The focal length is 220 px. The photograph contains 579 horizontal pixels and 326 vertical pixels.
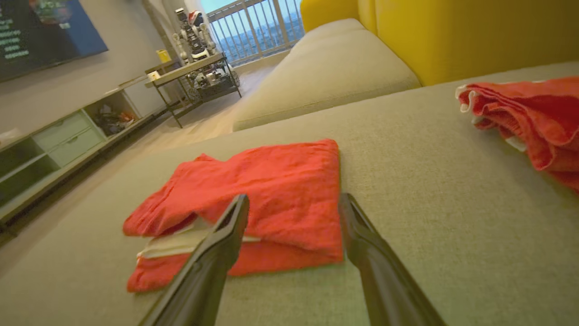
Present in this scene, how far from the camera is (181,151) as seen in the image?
48.5cm

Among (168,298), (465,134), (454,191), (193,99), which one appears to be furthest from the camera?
(193,99)

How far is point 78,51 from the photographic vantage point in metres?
2.066

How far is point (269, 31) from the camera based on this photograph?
3514 mm

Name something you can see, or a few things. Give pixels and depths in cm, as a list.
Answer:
- dark blue screen (54,35): 187.7 cm

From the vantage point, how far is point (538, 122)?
0.143 metres

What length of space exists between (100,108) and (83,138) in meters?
0.573

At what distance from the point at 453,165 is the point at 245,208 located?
20.0cm

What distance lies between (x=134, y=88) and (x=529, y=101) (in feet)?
9.696

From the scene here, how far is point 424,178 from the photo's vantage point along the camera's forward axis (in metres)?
0.203

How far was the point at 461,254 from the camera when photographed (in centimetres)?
14.9

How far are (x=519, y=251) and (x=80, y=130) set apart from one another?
8.441ft

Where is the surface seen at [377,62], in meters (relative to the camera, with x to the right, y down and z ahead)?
(0.263, -0.358, 0.664)

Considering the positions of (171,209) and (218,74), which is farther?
(218,74)

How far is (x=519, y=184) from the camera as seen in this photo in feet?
0.555

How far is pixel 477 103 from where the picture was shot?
20.3 centimetres

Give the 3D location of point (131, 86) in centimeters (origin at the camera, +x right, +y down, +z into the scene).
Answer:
(-163.9, -98.6, 226.3)

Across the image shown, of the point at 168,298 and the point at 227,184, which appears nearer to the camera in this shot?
the point at 168,298
